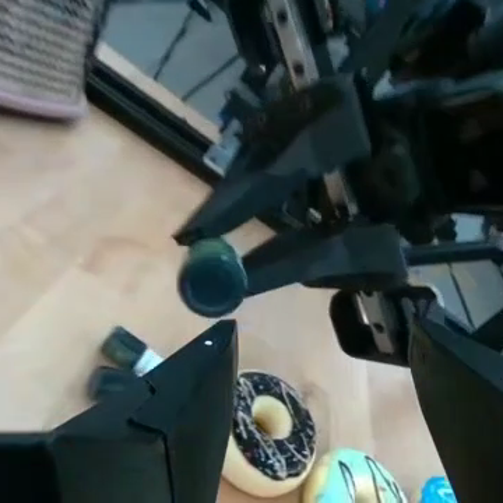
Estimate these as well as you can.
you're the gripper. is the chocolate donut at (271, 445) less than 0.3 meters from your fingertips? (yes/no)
Yes.
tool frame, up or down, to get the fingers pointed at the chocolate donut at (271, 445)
Down.
